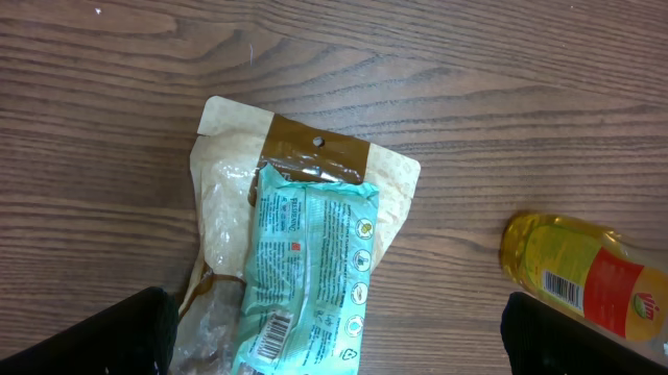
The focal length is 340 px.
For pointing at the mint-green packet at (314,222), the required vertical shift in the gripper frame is down.
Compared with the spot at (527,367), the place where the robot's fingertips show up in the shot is higher.
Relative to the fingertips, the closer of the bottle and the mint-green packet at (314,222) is the mint-green packet.
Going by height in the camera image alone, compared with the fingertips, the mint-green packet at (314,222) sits higher.
